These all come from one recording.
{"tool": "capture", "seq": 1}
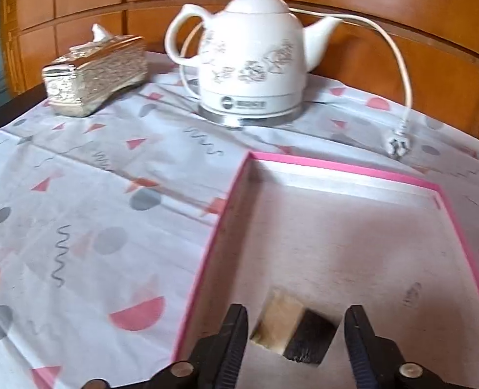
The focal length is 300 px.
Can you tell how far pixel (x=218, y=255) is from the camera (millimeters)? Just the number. 202
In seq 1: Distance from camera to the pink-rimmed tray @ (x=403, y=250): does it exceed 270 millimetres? No
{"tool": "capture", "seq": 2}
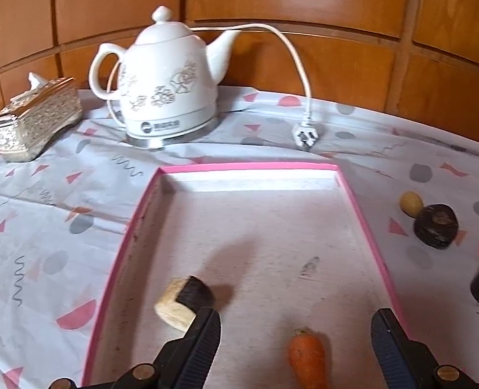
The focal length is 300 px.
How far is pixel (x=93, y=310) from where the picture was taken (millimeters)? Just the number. 202
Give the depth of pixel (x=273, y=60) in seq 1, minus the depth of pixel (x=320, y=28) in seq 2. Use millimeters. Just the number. -93
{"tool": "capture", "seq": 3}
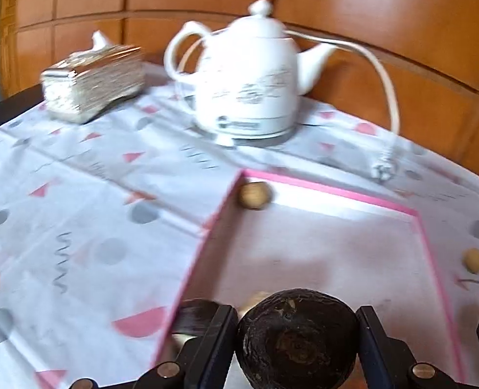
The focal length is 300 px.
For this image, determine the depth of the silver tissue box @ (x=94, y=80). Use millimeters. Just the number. 430
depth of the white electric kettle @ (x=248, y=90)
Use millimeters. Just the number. 359
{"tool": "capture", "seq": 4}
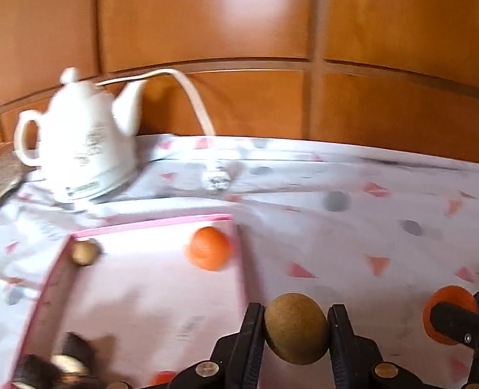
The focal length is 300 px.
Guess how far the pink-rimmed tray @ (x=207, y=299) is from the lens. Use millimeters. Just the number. 243
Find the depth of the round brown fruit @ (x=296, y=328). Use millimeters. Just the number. 98
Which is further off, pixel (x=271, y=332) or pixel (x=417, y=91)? pixel (x=417, y=91)
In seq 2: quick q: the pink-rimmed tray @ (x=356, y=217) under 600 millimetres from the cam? Yes
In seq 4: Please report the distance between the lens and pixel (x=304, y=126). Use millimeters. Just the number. 486
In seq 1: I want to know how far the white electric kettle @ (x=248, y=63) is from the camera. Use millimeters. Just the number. 333
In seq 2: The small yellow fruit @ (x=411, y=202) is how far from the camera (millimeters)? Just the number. 275
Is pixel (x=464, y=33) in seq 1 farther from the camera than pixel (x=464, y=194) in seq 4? No
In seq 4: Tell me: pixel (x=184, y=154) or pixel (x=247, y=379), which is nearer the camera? pixel (x=247, y=379)
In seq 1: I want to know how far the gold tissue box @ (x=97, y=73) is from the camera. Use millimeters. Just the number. 425
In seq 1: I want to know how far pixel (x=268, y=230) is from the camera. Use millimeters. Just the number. 231
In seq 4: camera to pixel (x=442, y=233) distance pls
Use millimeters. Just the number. 306
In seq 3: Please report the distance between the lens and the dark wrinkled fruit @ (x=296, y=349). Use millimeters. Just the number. 93
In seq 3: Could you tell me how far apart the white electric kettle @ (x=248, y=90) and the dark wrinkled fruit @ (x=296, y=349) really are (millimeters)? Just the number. 323
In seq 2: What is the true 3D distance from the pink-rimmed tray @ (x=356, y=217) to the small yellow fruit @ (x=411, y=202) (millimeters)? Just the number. 91
